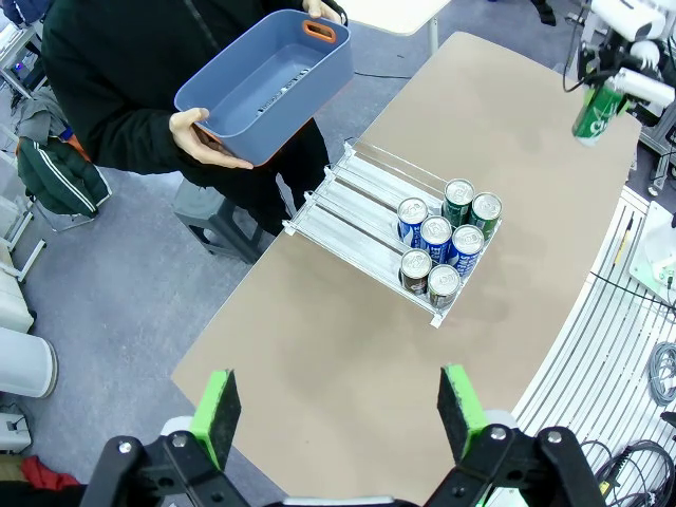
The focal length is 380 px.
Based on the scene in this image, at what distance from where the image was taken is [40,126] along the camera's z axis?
145.9cm

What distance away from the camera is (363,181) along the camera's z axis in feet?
2.68

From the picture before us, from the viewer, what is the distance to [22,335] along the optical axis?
1.65 meters

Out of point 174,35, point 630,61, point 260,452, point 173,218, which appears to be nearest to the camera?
point 630,61

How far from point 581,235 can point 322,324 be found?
0.57 meters

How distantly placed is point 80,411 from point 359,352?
1.94 meters

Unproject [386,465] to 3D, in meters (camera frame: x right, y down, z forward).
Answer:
(0.087, 0.385, 0.624)

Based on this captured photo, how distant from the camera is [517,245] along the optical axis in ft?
2.33

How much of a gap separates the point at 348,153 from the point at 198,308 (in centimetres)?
129.0

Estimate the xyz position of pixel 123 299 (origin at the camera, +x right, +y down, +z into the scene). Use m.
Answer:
(-1.216, 0.241, 1.892)

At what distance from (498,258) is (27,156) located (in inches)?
85.37

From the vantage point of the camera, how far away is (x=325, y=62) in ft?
1.81

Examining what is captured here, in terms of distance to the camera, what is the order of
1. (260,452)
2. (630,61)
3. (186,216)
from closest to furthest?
(630,61) < (260,452) < (186,216)

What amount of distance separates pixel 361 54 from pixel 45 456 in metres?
3.28

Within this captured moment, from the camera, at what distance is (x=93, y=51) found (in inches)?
19.67

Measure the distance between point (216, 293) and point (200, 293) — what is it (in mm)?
93

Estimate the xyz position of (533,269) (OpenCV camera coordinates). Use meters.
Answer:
(0.388, 0.026, 0.687)

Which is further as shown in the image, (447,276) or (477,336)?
(477,336)

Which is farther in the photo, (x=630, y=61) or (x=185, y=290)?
(x=185, y=290)

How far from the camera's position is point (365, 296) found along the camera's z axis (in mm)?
739

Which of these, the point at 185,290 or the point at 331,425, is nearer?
the point at 331,425

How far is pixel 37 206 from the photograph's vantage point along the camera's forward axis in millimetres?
2271

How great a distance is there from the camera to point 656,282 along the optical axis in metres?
0.71
